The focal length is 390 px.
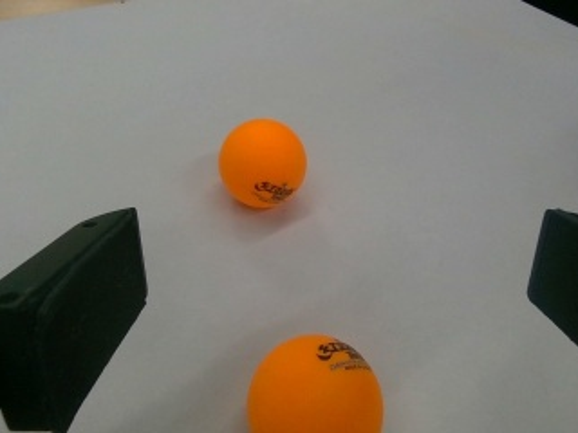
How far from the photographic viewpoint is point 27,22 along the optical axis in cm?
27.2

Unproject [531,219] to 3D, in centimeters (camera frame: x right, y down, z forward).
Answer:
(13.3, 0.1, 21.1)

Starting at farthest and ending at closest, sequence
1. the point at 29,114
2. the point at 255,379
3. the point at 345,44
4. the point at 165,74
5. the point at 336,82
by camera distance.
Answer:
the point at 345,44 → the point at 336,82 → the point at 165,74 → the point at 29,114 → the point at 255,379

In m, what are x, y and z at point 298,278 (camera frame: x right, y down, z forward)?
(0.004, 0.027, 0.167)

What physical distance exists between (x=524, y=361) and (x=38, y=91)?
0.924ft

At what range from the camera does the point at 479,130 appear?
25.8cm

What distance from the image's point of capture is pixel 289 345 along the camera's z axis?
0.380 feet

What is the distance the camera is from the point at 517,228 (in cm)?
20.5

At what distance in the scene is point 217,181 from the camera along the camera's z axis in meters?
0.20

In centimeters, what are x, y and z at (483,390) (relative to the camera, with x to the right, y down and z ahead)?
(7.4, 6.6, 14.7)

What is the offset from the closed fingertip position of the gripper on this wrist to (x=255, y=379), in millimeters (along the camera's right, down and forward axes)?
(-21, 46, 3)

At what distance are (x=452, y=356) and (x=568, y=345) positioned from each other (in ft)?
0.18

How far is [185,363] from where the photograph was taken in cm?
13.9

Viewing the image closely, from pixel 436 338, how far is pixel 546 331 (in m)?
0.05

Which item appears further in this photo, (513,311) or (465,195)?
(465,195)

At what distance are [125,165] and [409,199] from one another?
147 mm

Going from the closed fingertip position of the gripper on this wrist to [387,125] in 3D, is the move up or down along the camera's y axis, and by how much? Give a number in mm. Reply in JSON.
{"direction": "up", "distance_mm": 60}

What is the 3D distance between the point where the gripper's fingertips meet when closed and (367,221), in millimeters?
86

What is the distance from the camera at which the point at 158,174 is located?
195 millimetres

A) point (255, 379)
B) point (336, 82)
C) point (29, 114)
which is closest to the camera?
point (255, 379)

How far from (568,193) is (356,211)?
0.14 m

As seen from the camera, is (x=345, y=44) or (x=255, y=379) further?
(x=345, y=44)

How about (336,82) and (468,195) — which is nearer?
(468,195)

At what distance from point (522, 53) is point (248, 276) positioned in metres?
0.34

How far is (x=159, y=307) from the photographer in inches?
5.93

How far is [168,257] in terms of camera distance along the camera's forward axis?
0.17 meters

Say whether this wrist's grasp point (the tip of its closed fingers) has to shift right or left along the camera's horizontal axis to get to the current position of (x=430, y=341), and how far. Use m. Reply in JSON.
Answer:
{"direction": "right", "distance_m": 0.046}
